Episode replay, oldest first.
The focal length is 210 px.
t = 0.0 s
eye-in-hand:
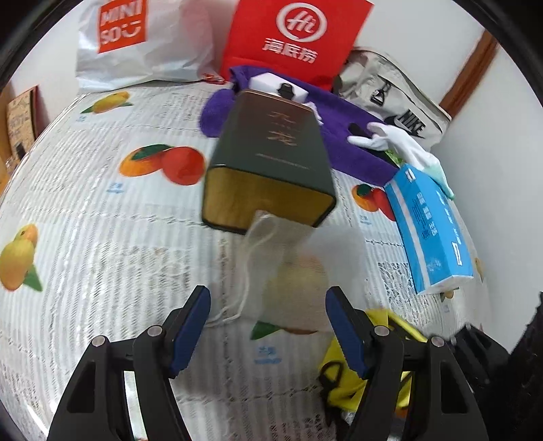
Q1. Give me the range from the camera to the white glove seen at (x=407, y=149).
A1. Roughly 23.7 centimeters from the viewpoint.

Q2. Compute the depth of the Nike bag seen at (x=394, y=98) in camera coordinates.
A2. 31.3 centimeters, roughly.

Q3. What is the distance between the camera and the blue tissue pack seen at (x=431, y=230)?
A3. Somewhere near 17.5 centimeters.

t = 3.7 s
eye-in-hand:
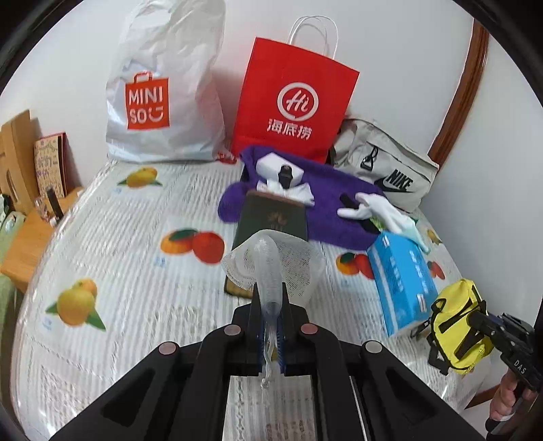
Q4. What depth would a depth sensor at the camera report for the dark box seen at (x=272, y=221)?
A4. The dark box seen at (x=272, y=221) sits about 22.9 centimeters away.

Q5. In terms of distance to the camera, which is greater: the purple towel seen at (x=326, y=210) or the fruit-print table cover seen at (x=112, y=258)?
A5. That's the purple towel.

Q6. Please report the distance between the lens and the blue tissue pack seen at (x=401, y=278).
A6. About 23.8 centimeters.

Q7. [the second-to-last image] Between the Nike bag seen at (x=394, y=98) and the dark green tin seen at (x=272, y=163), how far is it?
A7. Just about 42.1 centimeters.

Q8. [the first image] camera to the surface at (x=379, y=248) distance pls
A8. Roughly 19.7 centimeters from the viewpoint.

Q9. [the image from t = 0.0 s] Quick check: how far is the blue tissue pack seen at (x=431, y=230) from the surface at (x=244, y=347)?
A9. That's roughly 21.3 centimeters.

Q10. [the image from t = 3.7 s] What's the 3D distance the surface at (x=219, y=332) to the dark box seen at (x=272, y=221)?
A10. Close to 16.5 centimeters.

